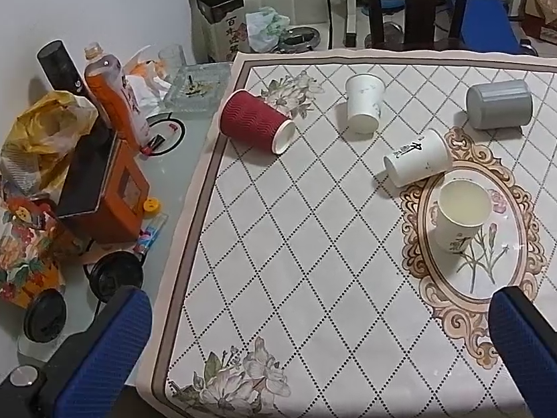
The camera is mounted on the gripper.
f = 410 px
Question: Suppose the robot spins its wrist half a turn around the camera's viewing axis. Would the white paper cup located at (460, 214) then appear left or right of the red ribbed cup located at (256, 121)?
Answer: left

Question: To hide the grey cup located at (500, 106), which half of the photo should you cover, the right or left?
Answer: right

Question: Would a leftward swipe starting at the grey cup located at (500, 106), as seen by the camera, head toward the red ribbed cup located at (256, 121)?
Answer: yes

